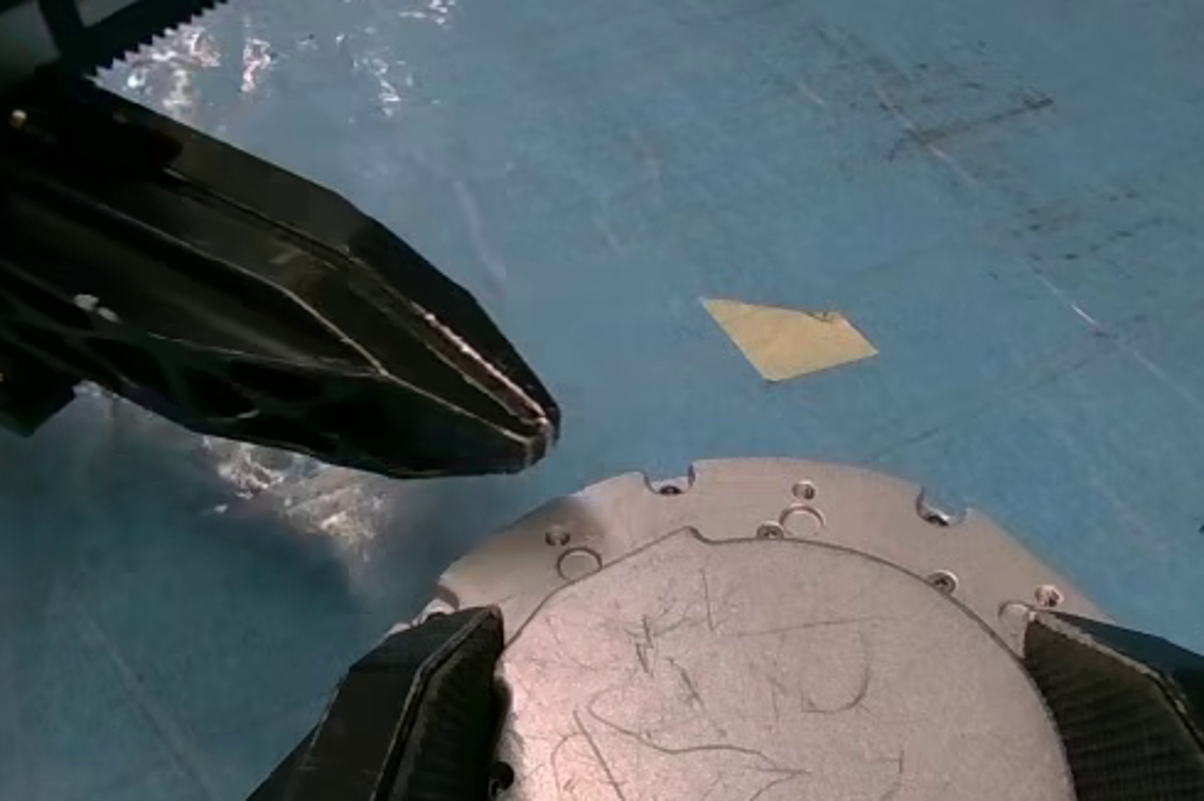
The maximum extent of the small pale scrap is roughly 1 inch.
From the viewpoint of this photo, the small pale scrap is 8 inches away.
